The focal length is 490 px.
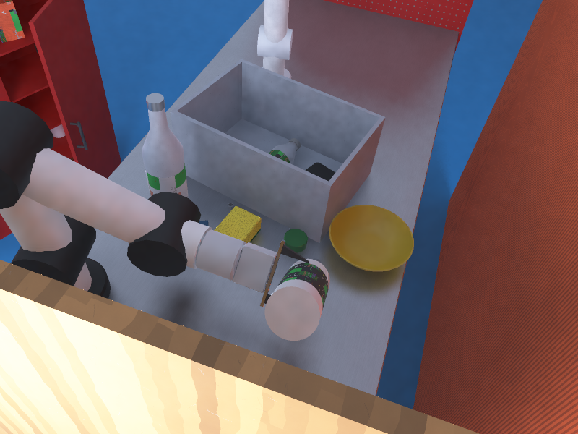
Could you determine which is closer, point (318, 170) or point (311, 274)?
point (311, 274)

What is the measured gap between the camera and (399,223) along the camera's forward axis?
3.452ft

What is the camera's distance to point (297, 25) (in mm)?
1662

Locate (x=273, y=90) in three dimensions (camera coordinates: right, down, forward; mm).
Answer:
(-37, -302, 1181)

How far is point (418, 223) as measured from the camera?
2.187 meters

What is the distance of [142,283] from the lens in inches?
37.20

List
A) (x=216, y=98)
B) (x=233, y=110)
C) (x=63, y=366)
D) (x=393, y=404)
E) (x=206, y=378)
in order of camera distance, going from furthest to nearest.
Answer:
(x=233, y=110) > (x=216, y=98) > (x=63, y=366) > (x=206, y=378) > (x=393, y=404)

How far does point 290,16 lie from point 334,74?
1.207 ft

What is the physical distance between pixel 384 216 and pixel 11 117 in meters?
0.723

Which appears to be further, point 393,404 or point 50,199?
point 50,199

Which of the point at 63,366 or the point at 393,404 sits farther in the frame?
the point at 63,366

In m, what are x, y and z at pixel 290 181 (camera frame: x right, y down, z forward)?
(0.002, -0.069, 0.970)

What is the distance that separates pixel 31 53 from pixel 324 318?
1671 mm

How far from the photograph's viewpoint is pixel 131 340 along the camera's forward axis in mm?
326

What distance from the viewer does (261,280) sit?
81.0 centimetres

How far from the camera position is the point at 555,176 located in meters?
0.952

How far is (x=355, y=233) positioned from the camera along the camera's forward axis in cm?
106.4

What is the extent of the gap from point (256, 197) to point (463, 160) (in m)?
1.746

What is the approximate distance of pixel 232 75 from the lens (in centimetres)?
116.3

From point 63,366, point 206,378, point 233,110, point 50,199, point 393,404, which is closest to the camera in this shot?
point 393,404

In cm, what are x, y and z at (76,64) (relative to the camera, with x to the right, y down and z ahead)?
(-73.8, -53.2, 171.4)

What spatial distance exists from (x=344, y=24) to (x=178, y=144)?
1.022 metres

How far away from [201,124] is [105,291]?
0.377 metres
